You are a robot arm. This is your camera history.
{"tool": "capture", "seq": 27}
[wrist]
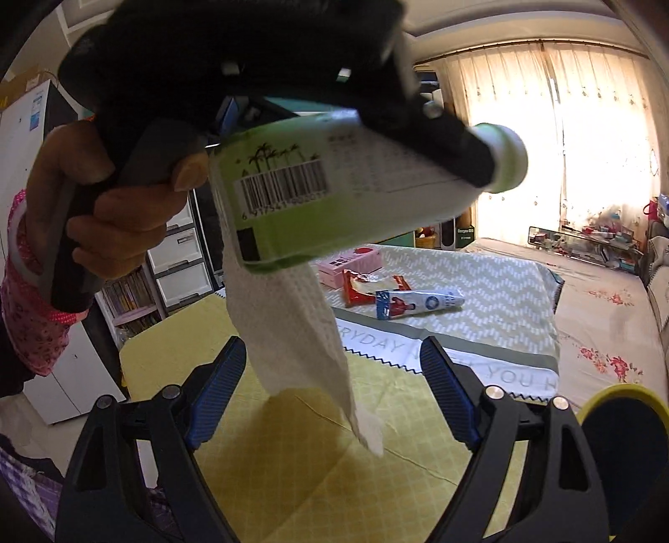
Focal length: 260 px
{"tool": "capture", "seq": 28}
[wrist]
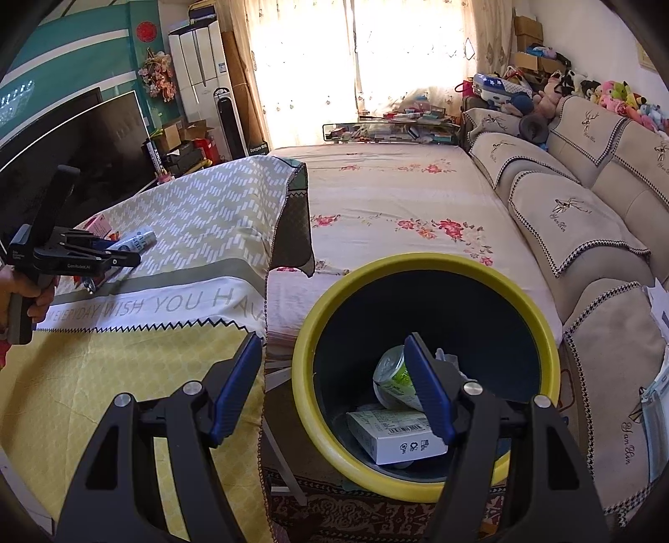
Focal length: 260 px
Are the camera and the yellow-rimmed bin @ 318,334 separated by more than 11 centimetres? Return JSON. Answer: {"result": true}
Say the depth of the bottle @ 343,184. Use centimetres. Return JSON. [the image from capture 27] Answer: {"result_cm": 7.2}
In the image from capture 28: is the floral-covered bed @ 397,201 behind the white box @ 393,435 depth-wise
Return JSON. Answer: {"result": true}
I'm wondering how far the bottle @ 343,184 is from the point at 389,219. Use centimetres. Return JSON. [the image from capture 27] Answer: {"result_cm": 1.9}
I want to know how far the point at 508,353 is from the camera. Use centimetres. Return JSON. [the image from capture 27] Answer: {"result_cm": 23.2}
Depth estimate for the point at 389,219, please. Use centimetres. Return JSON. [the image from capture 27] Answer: {"result_cm": 7.9}
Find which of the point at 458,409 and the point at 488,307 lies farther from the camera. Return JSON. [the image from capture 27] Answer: {"result": "point at 488,307"}
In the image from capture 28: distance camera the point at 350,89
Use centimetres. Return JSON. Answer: {"result_cm": 207.0}
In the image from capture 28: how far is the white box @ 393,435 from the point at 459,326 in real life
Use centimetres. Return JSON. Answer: {"result_cm": 14.6}
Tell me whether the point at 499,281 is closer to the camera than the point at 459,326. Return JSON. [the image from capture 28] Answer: {"result": true}
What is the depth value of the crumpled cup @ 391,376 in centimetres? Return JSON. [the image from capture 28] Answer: {"result_cm": 24.8}
